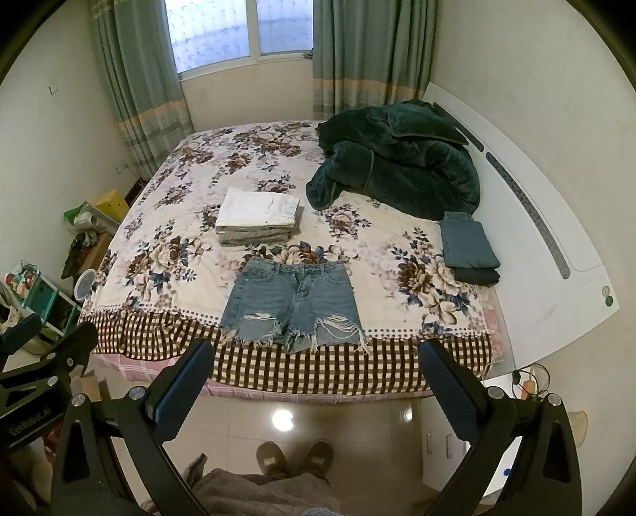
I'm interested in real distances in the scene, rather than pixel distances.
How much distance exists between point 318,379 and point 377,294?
0.34 metres

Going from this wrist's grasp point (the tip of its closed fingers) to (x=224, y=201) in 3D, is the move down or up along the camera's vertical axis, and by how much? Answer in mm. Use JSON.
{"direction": "up", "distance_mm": 318}

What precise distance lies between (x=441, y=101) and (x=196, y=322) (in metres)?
1.86

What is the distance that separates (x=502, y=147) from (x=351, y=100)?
4.135 ft

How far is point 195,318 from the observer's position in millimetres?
752

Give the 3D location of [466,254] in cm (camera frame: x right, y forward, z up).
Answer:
(61.2, 85.1, 6.2)

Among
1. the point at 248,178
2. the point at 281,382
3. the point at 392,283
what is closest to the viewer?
the point at 281,382

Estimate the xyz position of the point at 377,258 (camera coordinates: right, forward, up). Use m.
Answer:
(0.233, 0.904, 0.042)

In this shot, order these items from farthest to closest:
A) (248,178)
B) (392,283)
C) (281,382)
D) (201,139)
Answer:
(201,139), (248,178), (392,283), (281,382)

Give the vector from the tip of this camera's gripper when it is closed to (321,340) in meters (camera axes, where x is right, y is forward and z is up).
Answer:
(0.018, 0.590, -0.179)

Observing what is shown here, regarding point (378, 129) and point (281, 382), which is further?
point (378, 129)

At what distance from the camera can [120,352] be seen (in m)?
0.67

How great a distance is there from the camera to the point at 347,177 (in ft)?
3.36

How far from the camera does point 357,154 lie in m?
0.96

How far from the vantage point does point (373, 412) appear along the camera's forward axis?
0.98m

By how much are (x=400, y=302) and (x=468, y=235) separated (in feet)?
1.53

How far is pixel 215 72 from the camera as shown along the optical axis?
1.38 m

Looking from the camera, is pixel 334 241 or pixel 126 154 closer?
pixel 334 241

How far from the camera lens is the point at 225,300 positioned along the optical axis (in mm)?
798

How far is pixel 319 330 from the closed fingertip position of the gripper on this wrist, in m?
0.63

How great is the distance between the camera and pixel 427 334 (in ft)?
2.38

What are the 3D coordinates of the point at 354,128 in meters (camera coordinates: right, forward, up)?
(0.177, 0.954, 0.633)

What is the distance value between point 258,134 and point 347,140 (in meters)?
0.83

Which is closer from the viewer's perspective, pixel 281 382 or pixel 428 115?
pixel 281 382

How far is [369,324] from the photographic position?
2.469 feet

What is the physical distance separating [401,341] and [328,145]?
37.61 inches

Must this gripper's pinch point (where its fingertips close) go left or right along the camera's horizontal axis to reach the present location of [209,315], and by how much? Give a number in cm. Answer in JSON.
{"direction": "left", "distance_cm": 35.7}
